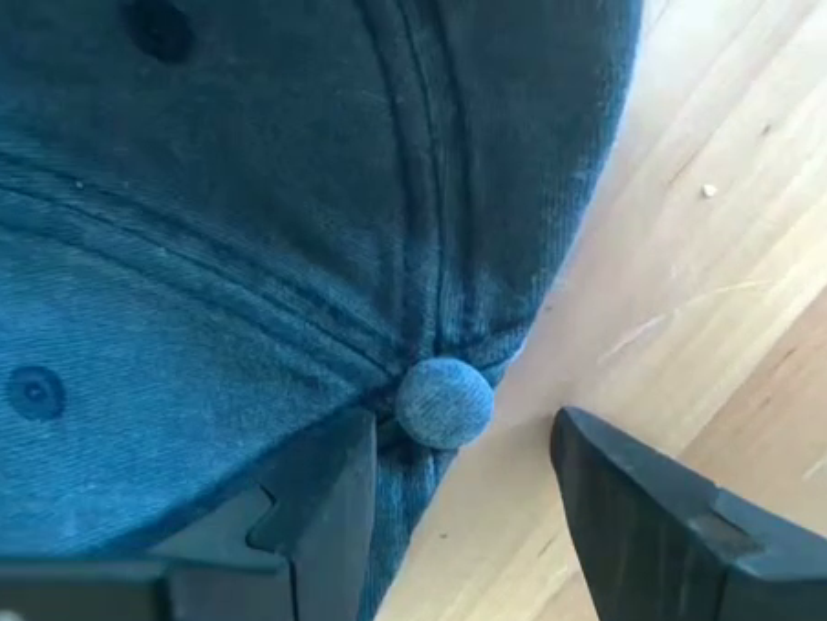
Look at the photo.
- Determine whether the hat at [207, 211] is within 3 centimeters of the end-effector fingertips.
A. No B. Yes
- A
